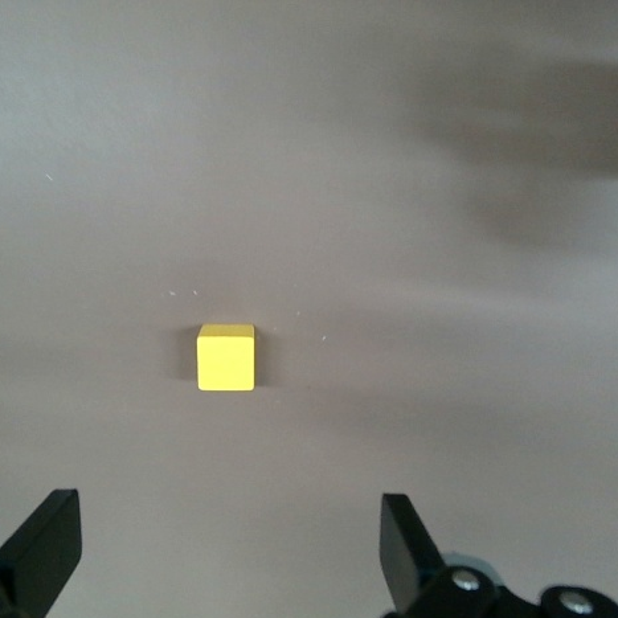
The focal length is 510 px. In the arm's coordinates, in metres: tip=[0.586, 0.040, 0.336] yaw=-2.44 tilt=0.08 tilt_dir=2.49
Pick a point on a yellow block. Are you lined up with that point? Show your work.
Yellow block: pixel (226, 344)
Where the gripper would land: (248, 316)
Error right in the picture ≈ -0.019 m
Error up in the picture ≈ -0.016 m
Picture right, in the arm's axes = (cos(yaw), sin(yaw)) = (cos(-2.44), sin(-2.44)) = (-0.764, -0.645)
Picture up, in the arm's axes = (-sin(yaw), cos(yaw)) = (0.645, -0.764)
Move = error right × picture right + error up × picture up = -0.019 × (-0.764, -0.645) + (-0.016) × (0.645, -0.764) = (0.004, 0.024) m
Goal = tip + move = (0.586, 0.040) + (0.004, 0.024) = (0.590, 0.064) m
Distance to move = √(0.004² + 0.024²) = 0.024 m
Lined up (within 0.02 m)? 0.024 ≥ 0.02, so no
